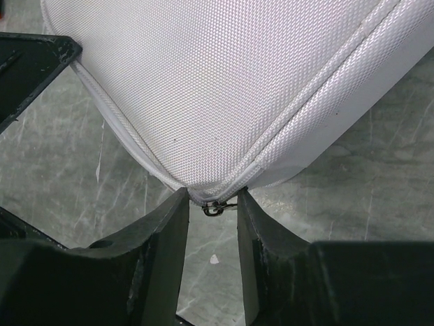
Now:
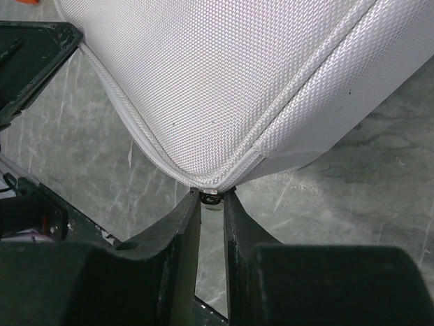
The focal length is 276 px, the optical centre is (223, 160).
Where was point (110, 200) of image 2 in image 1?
[75, 217]
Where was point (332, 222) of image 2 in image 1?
[291, 223]
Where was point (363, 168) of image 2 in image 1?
[315, 174]
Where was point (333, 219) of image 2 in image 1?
[292, 220]
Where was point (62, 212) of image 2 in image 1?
[19, 233]
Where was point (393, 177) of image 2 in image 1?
[339, 181]
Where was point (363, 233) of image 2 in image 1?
[317, 231]
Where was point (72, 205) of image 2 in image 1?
[30, 225]
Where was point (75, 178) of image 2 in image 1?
[36, 196]
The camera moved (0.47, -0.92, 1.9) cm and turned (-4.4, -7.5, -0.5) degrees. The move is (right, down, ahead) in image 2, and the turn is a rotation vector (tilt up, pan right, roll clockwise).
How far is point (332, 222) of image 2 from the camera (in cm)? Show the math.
In image 1: (291, 223)
Lens distortion: small
With the camera's turn undone = (291, 223) rotated by (4.4, 7.5, 0.5) degrees = (329, 204)
Shift in y = 204 − 222 = -18 px
Pixels from centre = 204 − 160 = 44 px
Depth = (focal length × move down − pixels from centre × move ahead) / shift = (276 × (-0.92) − 44 × 1.9) / (-18) = (-253.92 − 83.6) / (-18) = -337.52 / (-18) = 18.8 cm
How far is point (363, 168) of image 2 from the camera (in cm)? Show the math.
In image 1: (315, 174)
Lens distortion: small
With the camera's turn undone = (315, 174) rotated by (4.4, 7.5, 0.5) degrees = (357, 154)
Shift in y = 154 − 168 = -14 px
Pixels from centre = 154 − 160 = -6 px
Depth = (focal length × move down − pixels from centre × move ahead) / shift = (276 × (-0.92) − (-6) × 1.9) / (-14) = (-253.92 − (-11.4)) / (-14) = -242.52 / (-14) = 17.3 cm
